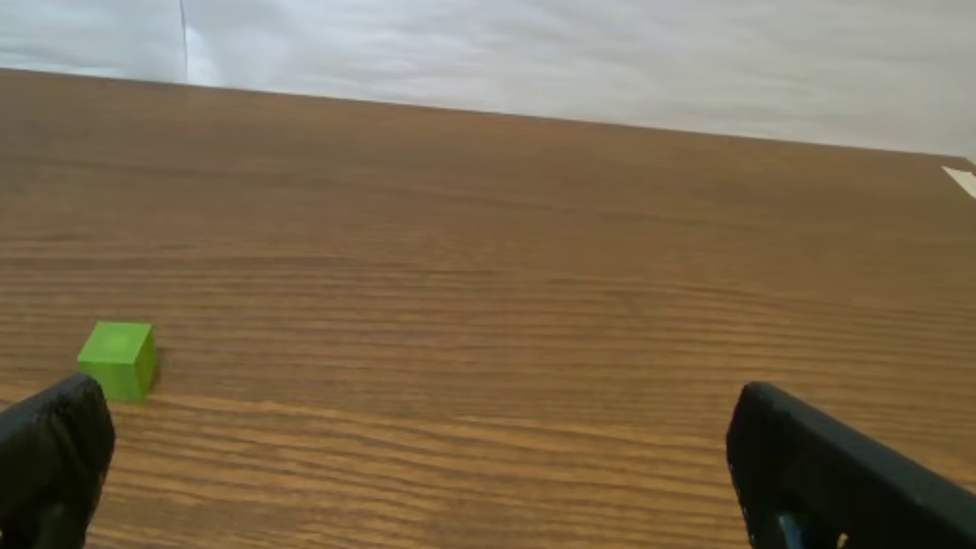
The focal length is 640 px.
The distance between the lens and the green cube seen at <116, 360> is 29.7 cm.
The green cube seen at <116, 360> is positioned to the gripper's left.
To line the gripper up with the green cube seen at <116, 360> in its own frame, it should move 14.4 cm left and 12.4 cm down.
